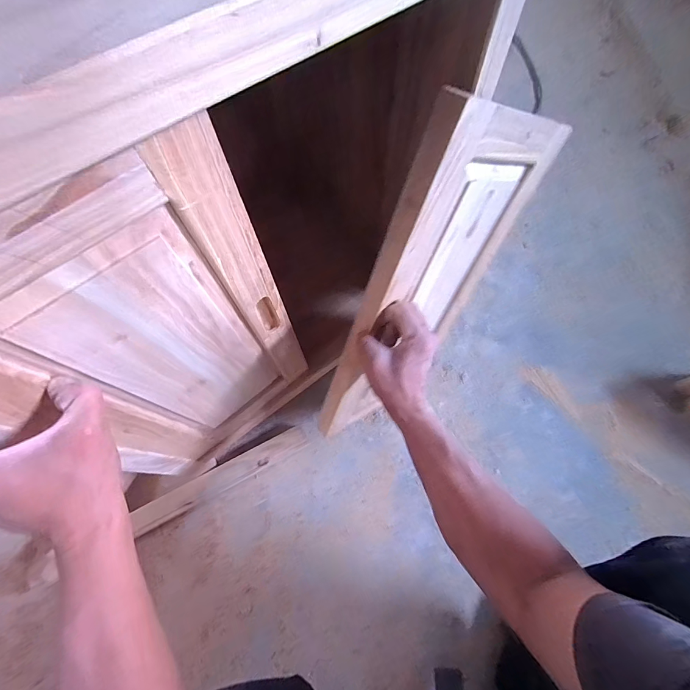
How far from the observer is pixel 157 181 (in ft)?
0.696

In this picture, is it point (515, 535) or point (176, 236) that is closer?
point (176, 236)

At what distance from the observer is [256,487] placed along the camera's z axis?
649 millimetres

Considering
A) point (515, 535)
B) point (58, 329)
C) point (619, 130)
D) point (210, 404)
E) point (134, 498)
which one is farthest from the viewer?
point (619, 130)

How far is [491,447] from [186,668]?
2.078 feet

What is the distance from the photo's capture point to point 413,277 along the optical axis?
39.9 cm

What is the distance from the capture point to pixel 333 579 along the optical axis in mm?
599

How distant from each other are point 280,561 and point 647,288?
0.930m

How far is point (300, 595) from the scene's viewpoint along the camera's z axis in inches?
23.32

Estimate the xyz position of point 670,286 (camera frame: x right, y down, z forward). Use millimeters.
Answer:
(689, -123, 735)

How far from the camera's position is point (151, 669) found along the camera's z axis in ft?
0.763

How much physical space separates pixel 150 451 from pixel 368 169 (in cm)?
53.5

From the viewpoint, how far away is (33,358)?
24.5 cm

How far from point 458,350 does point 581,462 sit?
303 millimetres

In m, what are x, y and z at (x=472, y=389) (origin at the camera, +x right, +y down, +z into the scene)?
(0.264, 0.092, 0.717)

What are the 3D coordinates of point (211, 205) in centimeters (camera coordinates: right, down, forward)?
(-9.6, -10.0, 25.0)

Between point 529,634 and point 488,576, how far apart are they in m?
0.051

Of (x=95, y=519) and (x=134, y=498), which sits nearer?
(x=95, y=519)

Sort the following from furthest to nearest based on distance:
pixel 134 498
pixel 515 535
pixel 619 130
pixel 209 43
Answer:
pixel 619 130
pixel 134 498
pixel 515 535
pixel 209 43

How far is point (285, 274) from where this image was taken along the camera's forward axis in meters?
0.874

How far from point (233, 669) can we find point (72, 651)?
460 millimetres

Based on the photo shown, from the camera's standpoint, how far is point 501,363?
0.732m
